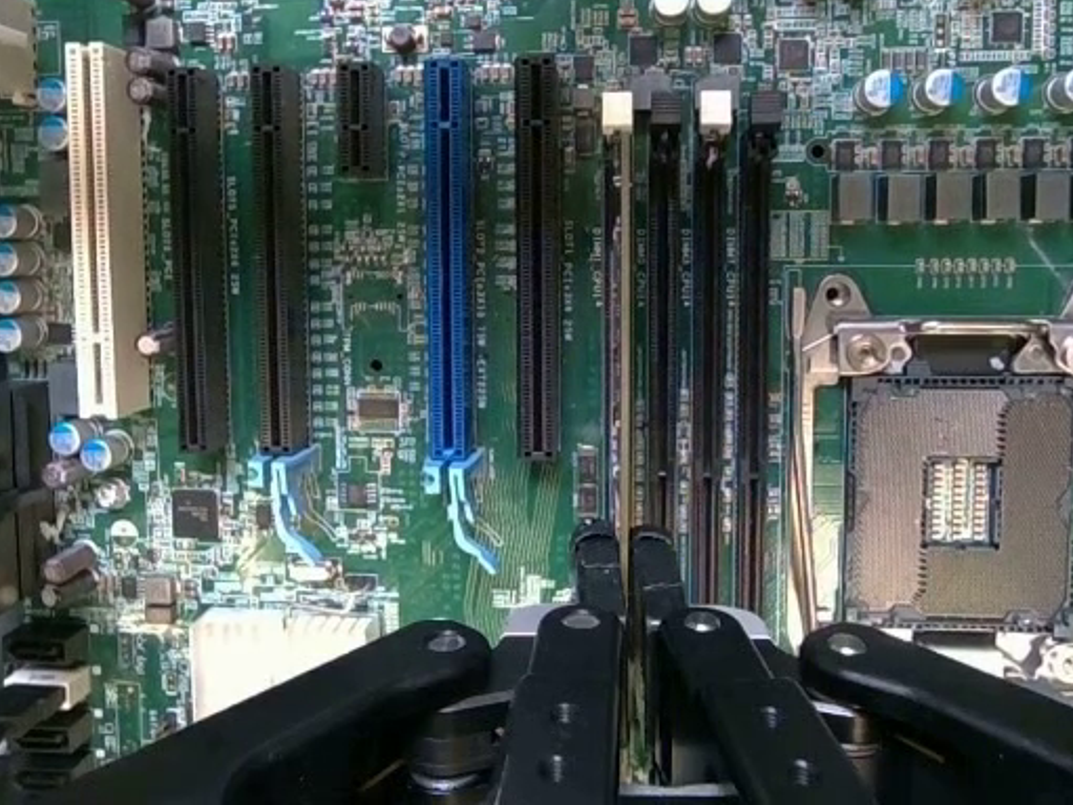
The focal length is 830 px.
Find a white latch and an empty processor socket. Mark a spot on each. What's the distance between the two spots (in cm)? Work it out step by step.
White latch: at (614, 112), depth ≈ 17.1 cm
Empty processor socket: at (960, 492), depth ≈ 18.6 cm
Offset across the image ≈ 11.4 cm
Depth offset = 18.6 - 17.1 = 1.5 cm
Distance = √(offset across the image² + depth offset²) = √(11.4² + 1.5²) = 11.5 cm
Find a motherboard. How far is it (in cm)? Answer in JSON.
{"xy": [406, 324], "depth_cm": 19.7}
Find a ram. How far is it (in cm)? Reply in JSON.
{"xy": [618, 343], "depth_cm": 18.9}
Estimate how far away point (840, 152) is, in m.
0.184
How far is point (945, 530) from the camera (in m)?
0.187
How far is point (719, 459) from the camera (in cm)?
18.9
